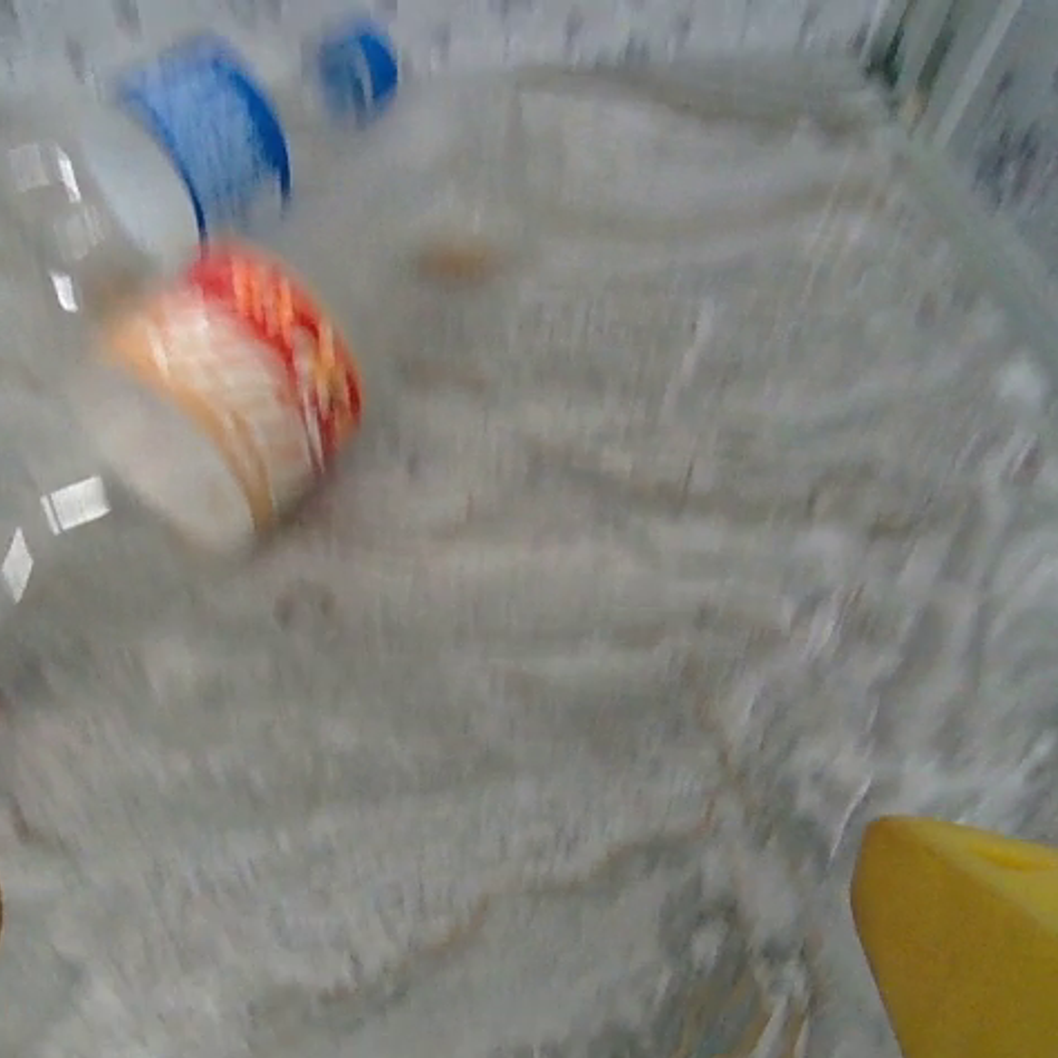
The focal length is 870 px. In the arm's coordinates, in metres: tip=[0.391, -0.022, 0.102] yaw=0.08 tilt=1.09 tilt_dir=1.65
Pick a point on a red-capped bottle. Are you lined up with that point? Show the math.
Red-capped bottle: at (226, 402)
Going straight down, the gripper lands at: (429, 1015)
Gap right in the picture ≈ -0.042 m
Gap up in the picture ≈ 0.114 m
Picture right, in the arm's axes = (cos(yaw), sin(yaw)) = (cos(0.08), sin(0.08)) = (0.997, 0.080)
Picture up, in the arm's axes = (-sin(yaw), cos(yaw)) = (-0.080, 0.997)
Move = gap right × picture right + gap up × picture up = -0.042 × (0.997, 0.080) + 0.114 × (-0.080, 0.997) = (-0.051, 0.110) m
New position = tip + move = (0.391, -0.022) + (-0.051, 0.110) = (0.340, 0.088) m
Distance to move = √((-0.051)² + 0.110²) = 0.121 m
Lined up (within 0.02 m)? 0.121 ≥ 0.02, so no
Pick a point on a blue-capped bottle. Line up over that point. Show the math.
Blue-capped bottle: at (215, 123)
Going straight down, the gripper lands at: (429, 1015)
Gap right in the picture ≈ -0.060 m
Gap up in the picture ≈ 0.236 m
Picture right, in the arm's axes = (cos(yaw), sin(yaw)) = (cos(0.08), sin(0.08)) = (0.997, 0.080)
Picture up, in the arm's axes = (-sin(yaw), cos(yaw)) = (-0.080, 0.997)
Move = gap right × picture right + gap up × picture up = -0.060 × (0.997, 0.080) + 0.236 × (-0.080, 0.997) = (-0.079, 0.230) m
New position = tip + move = (0.391, -0.022) + (-0.079, 0.230) = (0.312, 0.208) m
Distance to move = √((-0.079)² + 0.230²) = 0.243 m
Lined up to begin with (within 0.02 m)? 0.243 ≥ 0.02, so no
